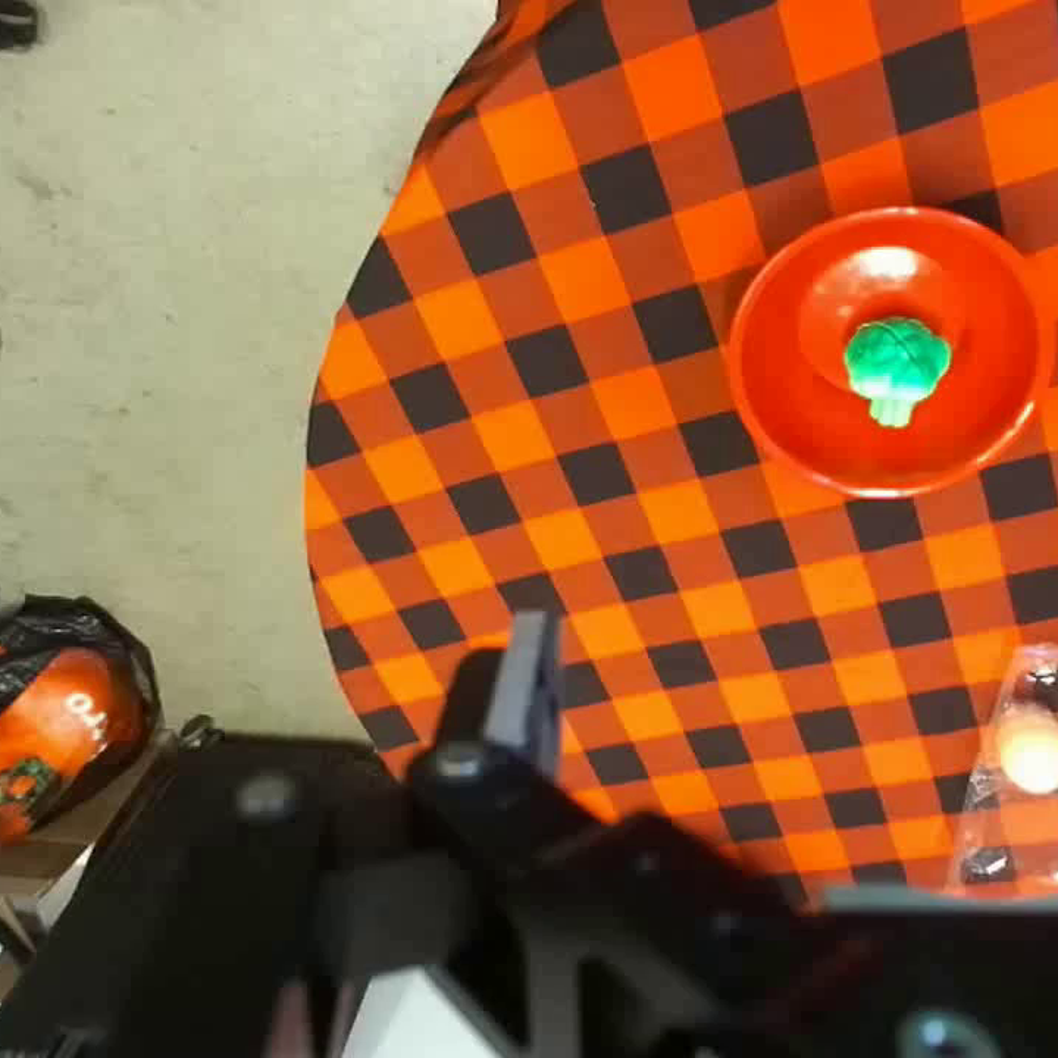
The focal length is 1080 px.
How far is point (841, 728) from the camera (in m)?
0.787
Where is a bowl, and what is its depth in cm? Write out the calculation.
Location: (995, 375)
Edges: (733, 390), (1038, 318)
Size in pixels = √((1038 − 733)² + (390 − 318)²) = 313 px
Physical size ≈ 16.0 cm
Distance from the camera = focal length × physical size ÷ size in pixels = 1080 × 16.0 ÷ 313 = 55.2 cm
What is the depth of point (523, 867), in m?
0.097
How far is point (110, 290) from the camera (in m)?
1.477
